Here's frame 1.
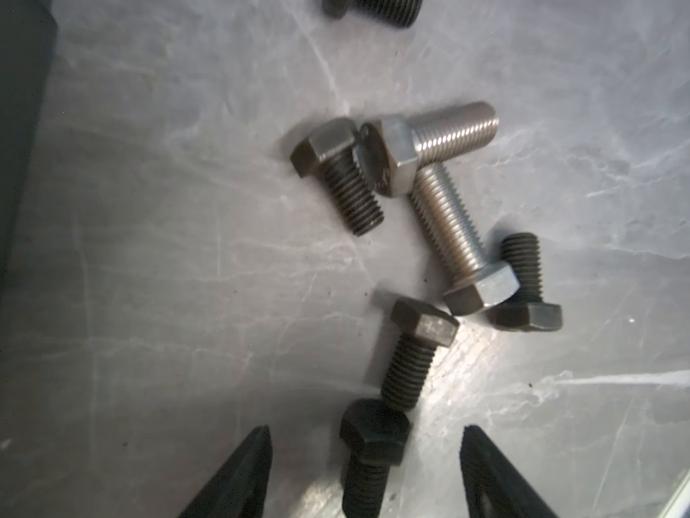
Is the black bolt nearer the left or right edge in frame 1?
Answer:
right
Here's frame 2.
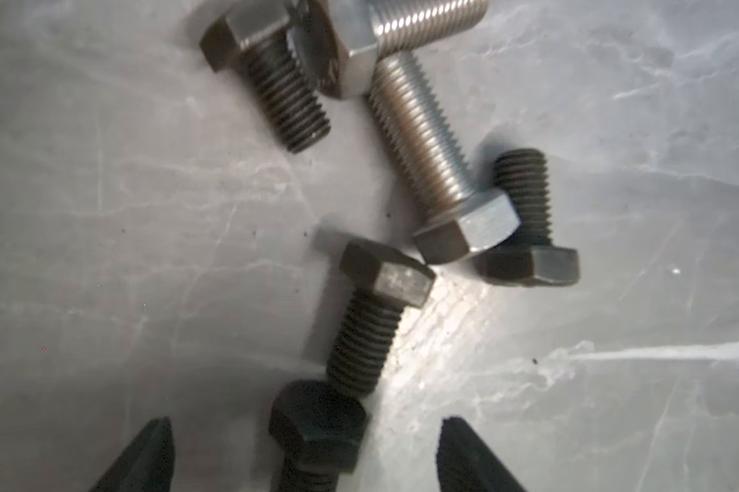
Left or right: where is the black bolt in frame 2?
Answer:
right
